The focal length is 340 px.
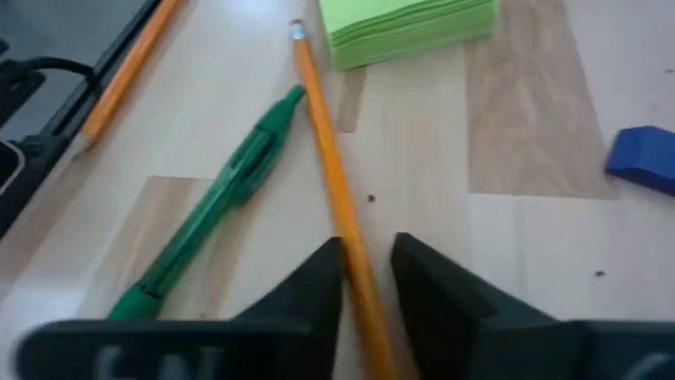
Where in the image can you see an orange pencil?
[336,190]

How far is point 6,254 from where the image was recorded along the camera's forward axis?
81mm
